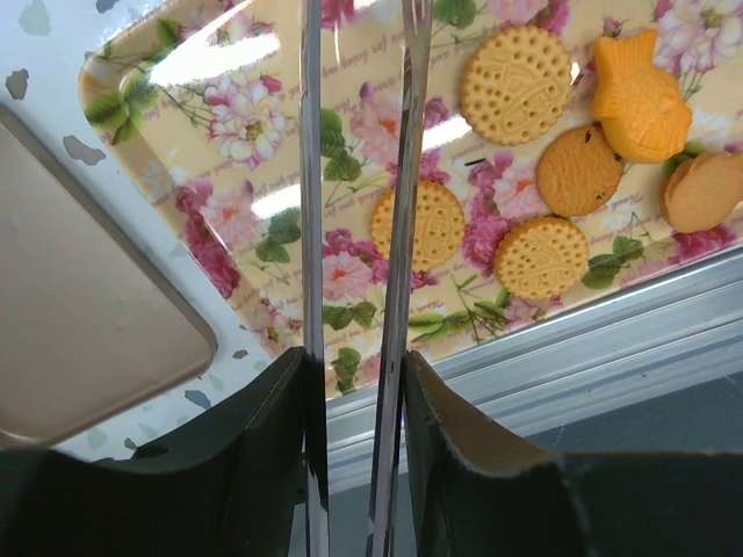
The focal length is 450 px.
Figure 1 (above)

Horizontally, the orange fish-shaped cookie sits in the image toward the right.
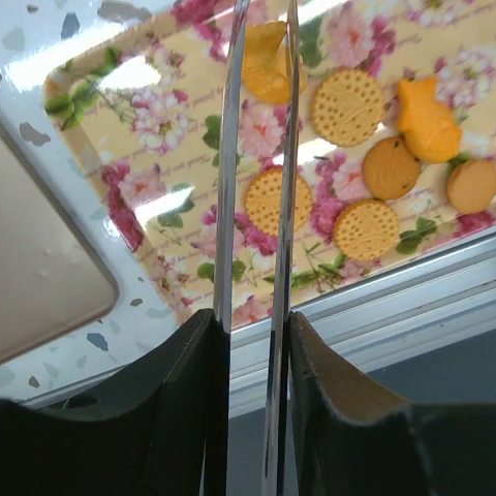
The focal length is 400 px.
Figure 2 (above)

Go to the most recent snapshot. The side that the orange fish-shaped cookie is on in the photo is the right.
